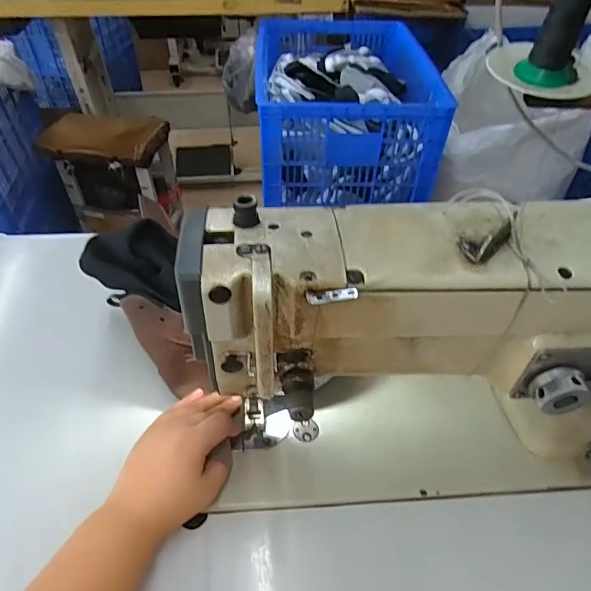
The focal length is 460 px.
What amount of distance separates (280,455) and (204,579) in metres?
0.119

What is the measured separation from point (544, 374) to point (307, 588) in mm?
250

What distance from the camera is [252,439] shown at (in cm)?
44.3

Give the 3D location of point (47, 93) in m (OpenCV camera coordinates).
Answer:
(-1.078, -0.878, 1.991)

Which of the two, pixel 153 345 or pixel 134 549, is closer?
pixel 134 549

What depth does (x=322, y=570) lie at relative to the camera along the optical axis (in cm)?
37.7

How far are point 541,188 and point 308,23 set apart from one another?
84.4 cm

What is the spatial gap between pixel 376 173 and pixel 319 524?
0.909 metres

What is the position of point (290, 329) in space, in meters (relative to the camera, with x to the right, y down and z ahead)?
(-0.003, 0.023, 0.303)

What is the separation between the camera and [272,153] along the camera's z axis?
42.70 inches

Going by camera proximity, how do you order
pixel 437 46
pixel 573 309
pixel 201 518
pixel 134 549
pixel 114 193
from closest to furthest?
1. pixel 573 309
2. pixel 134 549
3. pixel 201 518
4. pixel 114 193
5. pixel 437 46

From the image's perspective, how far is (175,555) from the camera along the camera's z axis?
36.7cm

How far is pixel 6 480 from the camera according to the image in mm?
886

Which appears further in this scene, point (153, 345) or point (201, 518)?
point (153, 345)

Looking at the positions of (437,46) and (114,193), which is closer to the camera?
(114,193)

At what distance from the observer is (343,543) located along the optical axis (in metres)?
0.390

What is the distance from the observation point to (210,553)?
0.372 metres

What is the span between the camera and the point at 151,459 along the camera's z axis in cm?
36.9

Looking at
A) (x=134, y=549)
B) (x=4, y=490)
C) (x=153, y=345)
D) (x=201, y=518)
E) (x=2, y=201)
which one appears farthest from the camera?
(x=2, y=201)

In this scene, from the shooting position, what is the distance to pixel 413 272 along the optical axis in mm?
282

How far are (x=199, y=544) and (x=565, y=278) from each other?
339 mm

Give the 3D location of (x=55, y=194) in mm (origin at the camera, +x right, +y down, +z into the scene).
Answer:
(-779, -328, 1483)

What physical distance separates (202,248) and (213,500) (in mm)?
228
